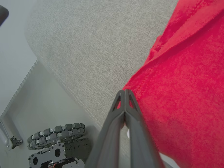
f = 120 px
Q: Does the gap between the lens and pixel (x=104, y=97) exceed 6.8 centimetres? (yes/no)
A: yes
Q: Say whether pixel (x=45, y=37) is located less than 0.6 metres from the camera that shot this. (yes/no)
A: yes
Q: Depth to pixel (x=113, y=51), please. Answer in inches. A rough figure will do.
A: It's 6 inches away.
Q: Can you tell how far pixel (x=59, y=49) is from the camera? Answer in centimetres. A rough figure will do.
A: Roughly 22 centimetres.
